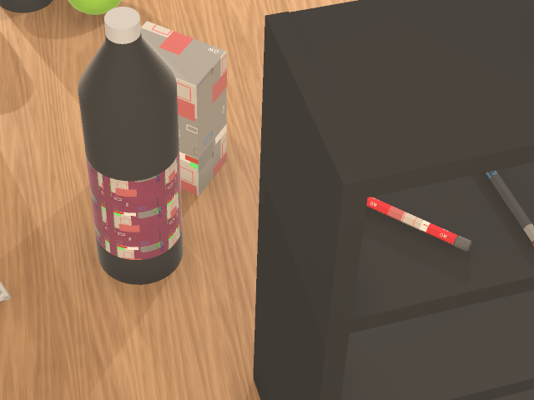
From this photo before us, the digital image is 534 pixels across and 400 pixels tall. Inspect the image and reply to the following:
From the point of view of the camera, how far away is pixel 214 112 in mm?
1269

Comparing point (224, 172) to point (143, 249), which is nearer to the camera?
point (143, 249)

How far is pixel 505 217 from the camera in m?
0.91

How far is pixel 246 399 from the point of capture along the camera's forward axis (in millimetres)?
1150

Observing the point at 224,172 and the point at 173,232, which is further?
the point at 224,172

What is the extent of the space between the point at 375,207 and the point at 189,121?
1.248 feet

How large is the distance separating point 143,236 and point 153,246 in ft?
0.07

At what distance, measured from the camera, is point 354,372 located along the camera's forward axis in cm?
98.3

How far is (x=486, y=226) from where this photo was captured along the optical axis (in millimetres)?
902

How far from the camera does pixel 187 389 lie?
1155mm

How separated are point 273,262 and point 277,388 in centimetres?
14.4

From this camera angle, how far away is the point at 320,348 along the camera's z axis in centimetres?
87.3

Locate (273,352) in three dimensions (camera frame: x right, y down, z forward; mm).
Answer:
(5, 131, 1045)

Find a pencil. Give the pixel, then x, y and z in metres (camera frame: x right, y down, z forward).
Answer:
(419, 223), at (0.111, 0.017, 0.892)

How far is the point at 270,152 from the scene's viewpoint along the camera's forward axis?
0.90 m

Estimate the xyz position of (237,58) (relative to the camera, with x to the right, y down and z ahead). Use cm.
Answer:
(-3.6, -17.0, 146.8)

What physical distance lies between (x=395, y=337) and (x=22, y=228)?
462mm

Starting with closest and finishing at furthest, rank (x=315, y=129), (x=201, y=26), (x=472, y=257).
(x=315, y=129), (x=472, y=257), (x=201, y=26)
